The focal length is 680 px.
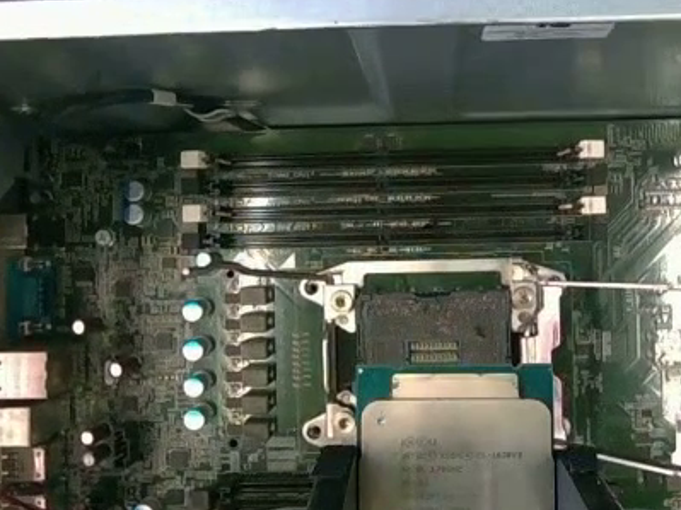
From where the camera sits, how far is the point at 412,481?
15.5cm

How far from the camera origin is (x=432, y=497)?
0.506 feet

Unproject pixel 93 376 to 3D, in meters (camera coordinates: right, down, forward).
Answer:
(-0.096, 0.047, 0.280)

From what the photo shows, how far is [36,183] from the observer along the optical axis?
278 mm

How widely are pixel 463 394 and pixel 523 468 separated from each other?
0.068ft

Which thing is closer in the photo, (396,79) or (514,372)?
(514,372)

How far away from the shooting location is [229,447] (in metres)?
0.27

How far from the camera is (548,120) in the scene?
10.04 inches

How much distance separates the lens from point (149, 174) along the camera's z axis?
0.28 meters

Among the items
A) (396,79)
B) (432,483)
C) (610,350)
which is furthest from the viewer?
(610,350)

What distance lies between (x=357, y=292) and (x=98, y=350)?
0.10 metres

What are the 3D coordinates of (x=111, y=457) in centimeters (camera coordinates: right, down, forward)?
(-8.8, 7.8, 27.7)

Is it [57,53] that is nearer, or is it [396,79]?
[57,53]

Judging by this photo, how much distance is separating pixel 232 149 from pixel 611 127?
14.8 centimetres

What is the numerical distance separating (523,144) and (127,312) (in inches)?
6.64

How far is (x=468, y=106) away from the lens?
236 mm

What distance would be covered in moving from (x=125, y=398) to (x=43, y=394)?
0.03 m

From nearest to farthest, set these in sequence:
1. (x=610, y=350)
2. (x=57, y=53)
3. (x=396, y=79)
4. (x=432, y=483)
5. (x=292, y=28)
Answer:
(x=292, y=28)
(x=432, y=483)
(x=57, y=53)
(x=396, y=79)
(x=610, y=350)

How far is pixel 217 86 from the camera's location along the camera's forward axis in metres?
0.22

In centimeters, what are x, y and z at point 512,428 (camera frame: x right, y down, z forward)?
(3.9, 3.9, 15.2)

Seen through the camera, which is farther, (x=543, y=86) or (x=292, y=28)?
(x=543, y=86)

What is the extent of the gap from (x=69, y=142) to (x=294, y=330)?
0.12 m

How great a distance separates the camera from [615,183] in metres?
0.25
